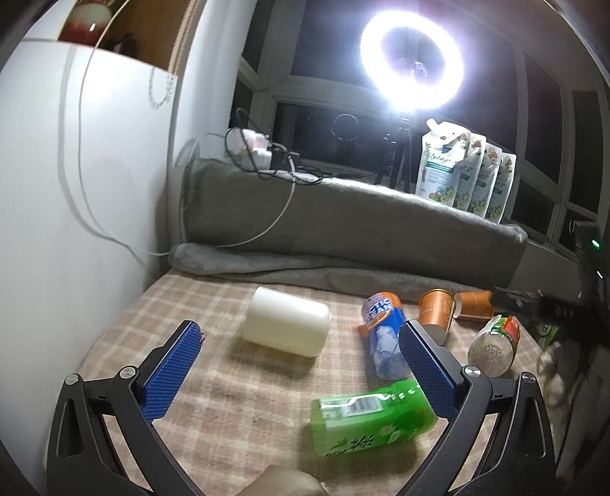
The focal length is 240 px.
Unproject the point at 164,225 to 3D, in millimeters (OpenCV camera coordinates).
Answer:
(-298, -62, 449)

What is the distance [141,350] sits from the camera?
22.9 cm

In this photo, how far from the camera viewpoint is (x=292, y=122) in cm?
106.4

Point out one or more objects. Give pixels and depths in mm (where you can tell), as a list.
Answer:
- white wall [76,191]
- white cup [286,326]: 259 mm
- ring light [412,57]
- charger [256,149]: 401 mm
- folded grey blanket [343,221]: 428 mm
- green cup [374,416]: 155 mm

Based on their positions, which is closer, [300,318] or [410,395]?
[410,395]

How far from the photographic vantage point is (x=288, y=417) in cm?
19.7

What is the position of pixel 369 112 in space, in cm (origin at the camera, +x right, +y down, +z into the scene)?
(34.1, -69.8, 97.8)

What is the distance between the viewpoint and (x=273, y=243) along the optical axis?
45.2 cm

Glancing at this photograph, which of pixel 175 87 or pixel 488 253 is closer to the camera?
pixel 175 87

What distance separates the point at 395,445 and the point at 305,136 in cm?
122.9

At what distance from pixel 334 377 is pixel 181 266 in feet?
1.069

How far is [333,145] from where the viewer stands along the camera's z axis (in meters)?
1.111

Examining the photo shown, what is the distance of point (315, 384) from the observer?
0.246 m

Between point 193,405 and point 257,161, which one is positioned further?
point 257,161

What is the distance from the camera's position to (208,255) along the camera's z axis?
0.418 metres

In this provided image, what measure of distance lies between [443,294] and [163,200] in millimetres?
572

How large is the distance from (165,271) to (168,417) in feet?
1.242

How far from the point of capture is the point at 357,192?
409mm
